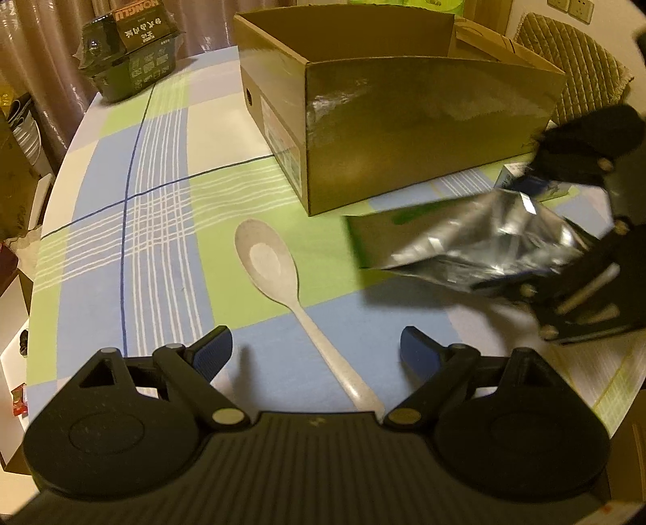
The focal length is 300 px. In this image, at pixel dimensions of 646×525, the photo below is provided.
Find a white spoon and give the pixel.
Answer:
[279,275]

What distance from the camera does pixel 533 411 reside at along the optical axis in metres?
0.052

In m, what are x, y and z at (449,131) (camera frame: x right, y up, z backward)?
(0.108, 0.105, -0.218)

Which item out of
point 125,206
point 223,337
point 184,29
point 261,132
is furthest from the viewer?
point 184,29

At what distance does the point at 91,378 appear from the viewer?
0.067 m

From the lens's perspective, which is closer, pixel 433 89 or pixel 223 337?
pixel 223 337

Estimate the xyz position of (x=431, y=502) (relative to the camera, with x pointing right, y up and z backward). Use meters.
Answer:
(0.019, -0.041, -0.036)

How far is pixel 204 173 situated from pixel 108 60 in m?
0.326

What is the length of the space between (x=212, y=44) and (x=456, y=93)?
1.401 m

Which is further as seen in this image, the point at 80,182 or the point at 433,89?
the point at 80,182

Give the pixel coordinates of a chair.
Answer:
(573, 53)

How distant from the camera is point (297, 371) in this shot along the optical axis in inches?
6.60

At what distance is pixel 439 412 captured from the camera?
63 millimetres

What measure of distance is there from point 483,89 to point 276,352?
0.824 ft

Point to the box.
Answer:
(404, 133)

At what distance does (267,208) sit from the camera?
244mm

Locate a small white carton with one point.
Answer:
[521,178]

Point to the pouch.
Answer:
[468,246]

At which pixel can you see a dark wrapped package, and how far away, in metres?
(129, 53), 0.330 metres

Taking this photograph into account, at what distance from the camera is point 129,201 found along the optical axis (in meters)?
0.253

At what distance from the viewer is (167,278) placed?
8.05 inches

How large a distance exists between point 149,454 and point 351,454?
4.1cm

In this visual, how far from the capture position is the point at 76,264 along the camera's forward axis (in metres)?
0.210
